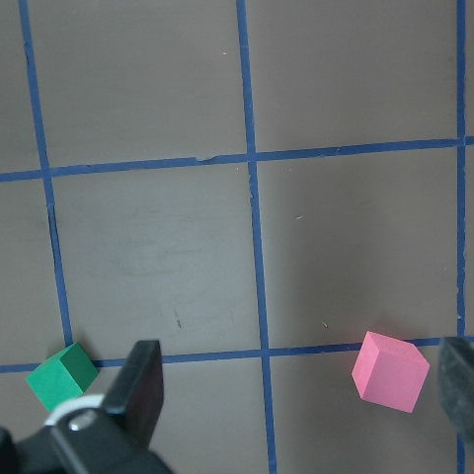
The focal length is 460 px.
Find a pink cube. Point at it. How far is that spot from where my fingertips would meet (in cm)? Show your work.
Where the fingertips would meet: pixel (300, 347), depth ≈ 15.9 cm
Pink cube: pixel (390, 369), depth ≈ 49.7 cm
Forward = object depth − fingertip depth = 49.7 − 15.9 = 33.8 cm
Right of the fingertips ≈ 12.2 cm
Down from the fingertips ≈ 10.6 cm
Distance = √(forward² + right² + down²) = √(33.8² + 12.2² + 10.6²) = 37.5 cm
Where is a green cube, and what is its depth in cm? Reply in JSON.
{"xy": [62, 373], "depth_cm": 51.8}
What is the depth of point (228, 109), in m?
0.519
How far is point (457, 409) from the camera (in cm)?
13.0
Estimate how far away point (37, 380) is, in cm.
52.0
